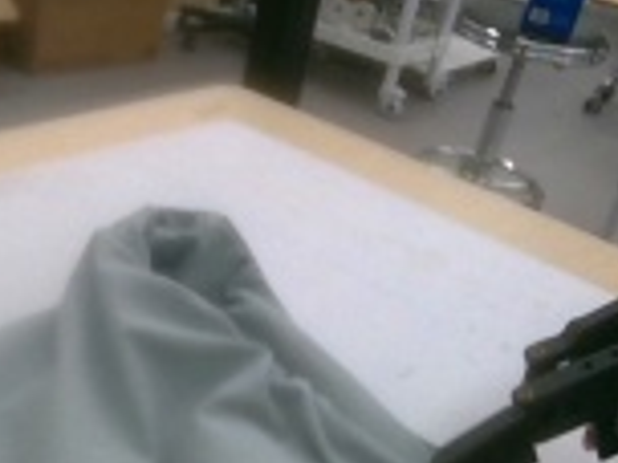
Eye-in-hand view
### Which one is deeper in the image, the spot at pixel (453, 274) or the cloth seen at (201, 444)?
Of the cloth seen at (201, 444) and the spot at pixel (453, 274), the one farther from the camera is the spot at pixel (453, 274).

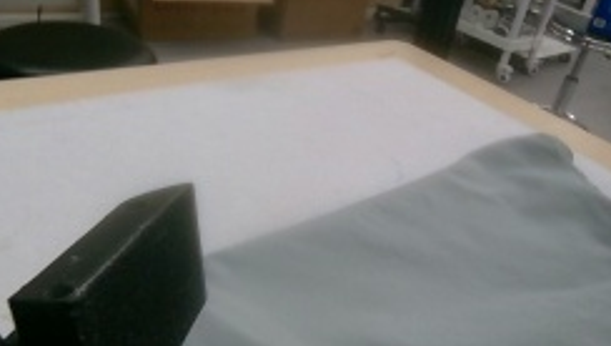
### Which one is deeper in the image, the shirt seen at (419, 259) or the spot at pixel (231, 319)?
Of the spot at pixel (231, 319) and the shirt seen at (419, 259), the one farther from the camera is the shirt seen at (419, 259).

